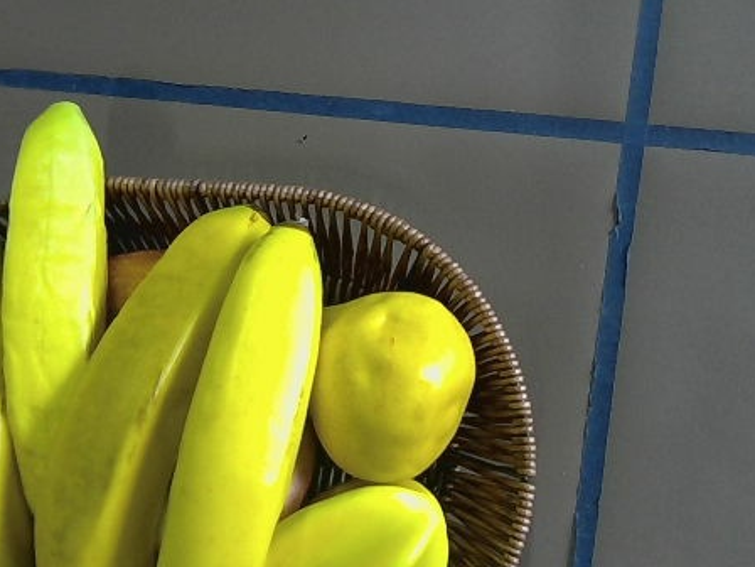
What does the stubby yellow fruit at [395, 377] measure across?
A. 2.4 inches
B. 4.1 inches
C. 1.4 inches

A.

